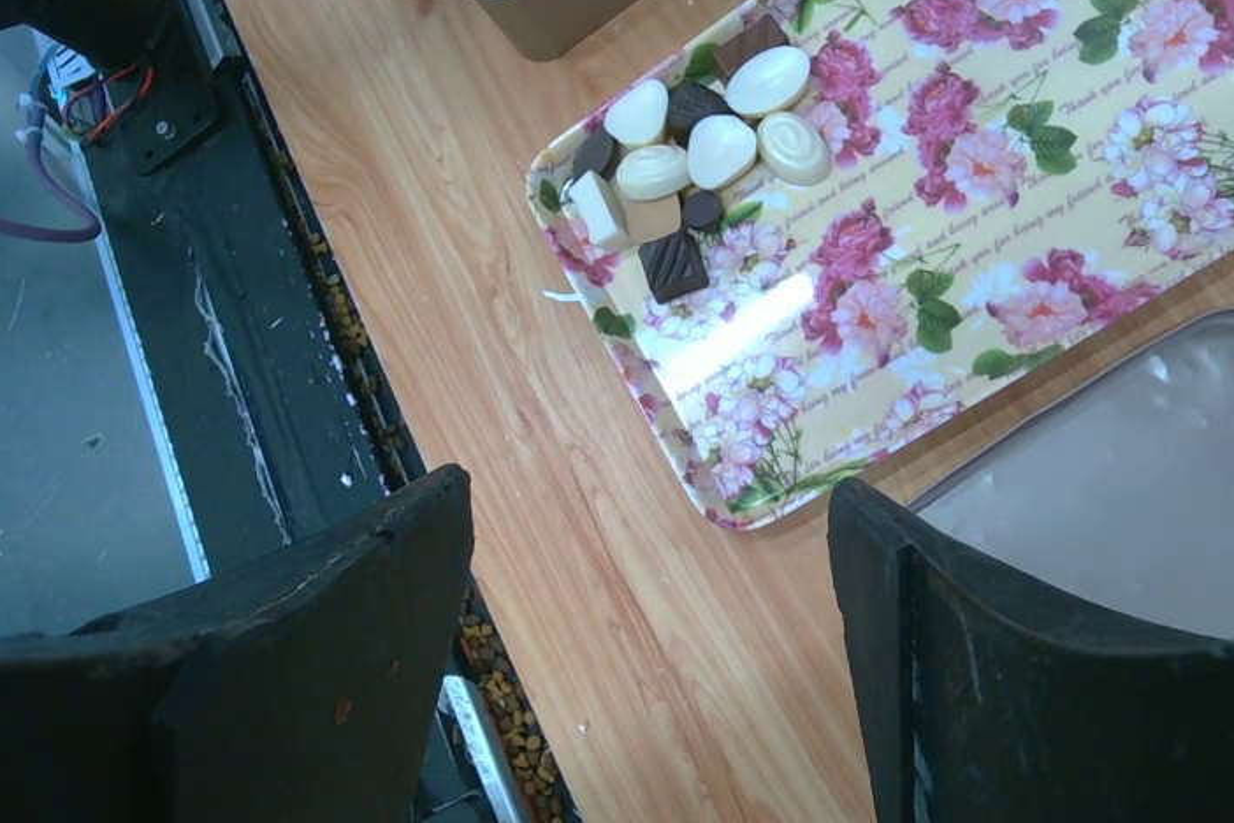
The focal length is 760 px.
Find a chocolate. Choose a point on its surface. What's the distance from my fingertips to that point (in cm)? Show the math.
Where the fingertips would meet: pixel (647, 488), depth: about 14.9 cm
Chocolate: pixel (667, 255), depth: about 34.2 cm
Forward = object depth - fingertip depth = 34.2 - 14.9 = 19.3 cm
Right of the fingertips: about 0.1 cm
Down from the fingertips: about -8.2 cm
Straight-line distance = sqrt(forward^2 + right^2 + down^2) = sqrt(19.3^2 + 0.1^2 + (-8.2)^2) = 21.0 cm
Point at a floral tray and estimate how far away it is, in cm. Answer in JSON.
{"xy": [1081, 127], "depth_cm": 31.3}
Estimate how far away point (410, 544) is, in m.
0.12
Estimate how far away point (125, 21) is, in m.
0.45
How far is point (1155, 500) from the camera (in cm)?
28.5
